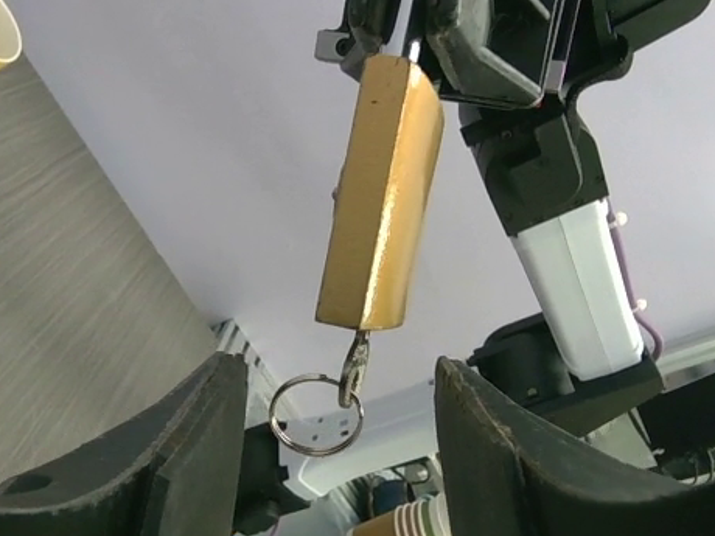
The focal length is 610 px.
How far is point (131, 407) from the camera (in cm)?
61.6
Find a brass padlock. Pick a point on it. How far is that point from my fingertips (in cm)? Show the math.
Where the fingertips would meet: pixel (340, 364), depth ~ 14.9 cm
Brass padlock: pixel (395, 137), depth ~ 10.9 cm
Forward = object depth - fingertip depth = 10.9 - 14.9 = -4.0 cm
Right of the fingertips ~ 1.1 cm
Down from the fingertips ~ -4.5 cm
Total distance = sqrt(forward**2 + right**2 + down**2) = sqrt((-4.0)**2 + 1.1**2 + (-4.5)**2) = 6.1 cm
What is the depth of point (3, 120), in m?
0.600
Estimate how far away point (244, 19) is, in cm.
68.3
